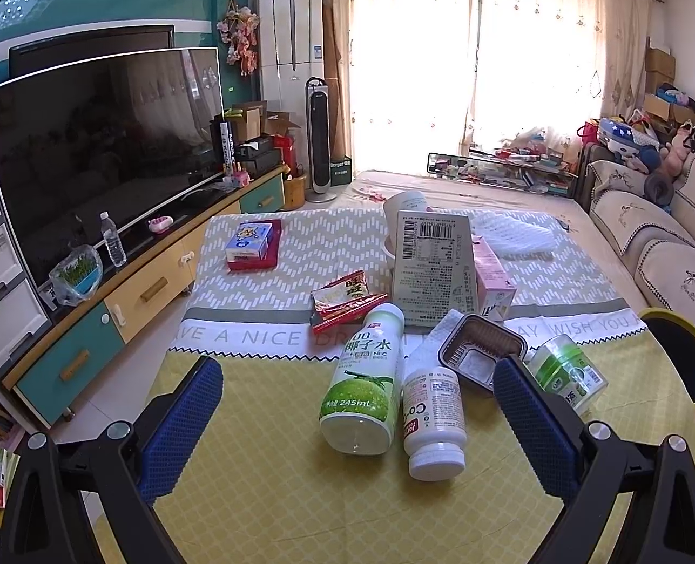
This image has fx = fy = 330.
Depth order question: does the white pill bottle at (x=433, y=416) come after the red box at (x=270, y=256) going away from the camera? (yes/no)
No
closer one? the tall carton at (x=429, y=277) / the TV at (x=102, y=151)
tall carton
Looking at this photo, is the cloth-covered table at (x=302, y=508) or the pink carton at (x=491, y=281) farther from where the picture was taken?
pink carton
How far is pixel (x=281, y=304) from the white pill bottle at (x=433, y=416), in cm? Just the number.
23.3
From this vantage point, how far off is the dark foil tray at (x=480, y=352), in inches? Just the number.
11.7
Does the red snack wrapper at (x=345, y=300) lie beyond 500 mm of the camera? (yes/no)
No
